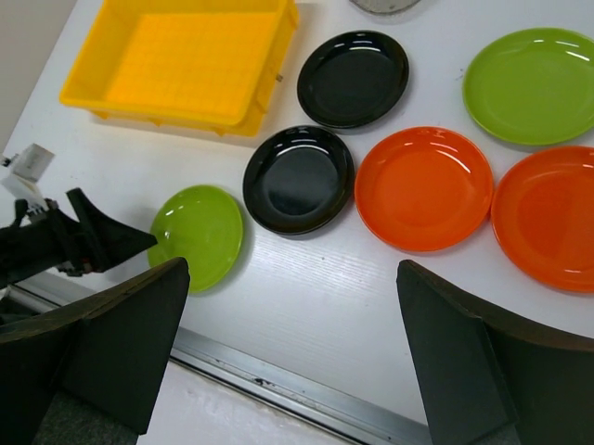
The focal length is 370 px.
[request] If you counted objects on each side of the photo's vertical midline, which side's count, left or right, would leave out the orange plate located at <423, 185>?
[reply] left
[request] If the lime-green plate located at <529, 83> must end up exactly halfway across the photo, which way does it travel, left or right?
[reply] left
